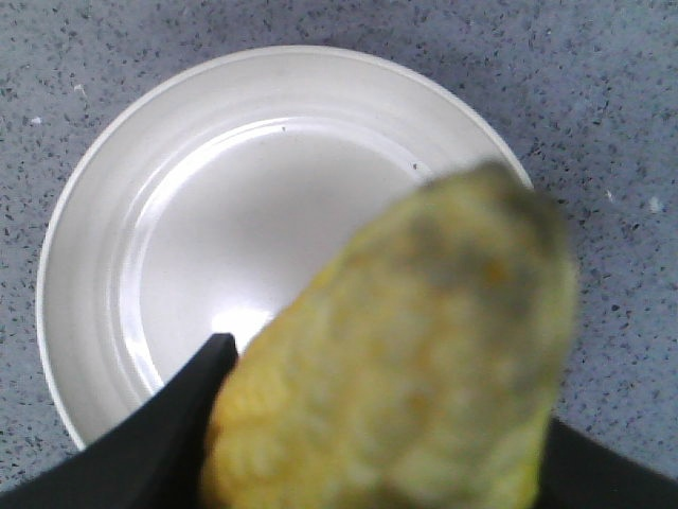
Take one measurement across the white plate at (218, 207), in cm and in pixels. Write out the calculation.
True size ~ 17.1 cm
Opposite edges: (37, 315), (432, 82)
Apparent size = sqrt((432 - 37)**2 + (315 - 82)**2) = 459 px
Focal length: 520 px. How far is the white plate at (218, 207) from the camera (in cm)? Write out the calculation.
Distance from the camera = focal length * true size / apparent size = 520 * 17.1 / 459 = 19.4 cm
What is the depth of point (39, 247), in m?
0.219
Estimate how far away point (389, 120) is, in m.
0.205
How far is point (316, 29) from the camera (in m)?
0.214
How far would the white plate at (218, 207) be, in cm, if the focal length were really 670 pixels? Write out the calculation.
Distance from the camera = focal length * true size / apparent size = 670 * 17.1 / 459 = 25.0 cm
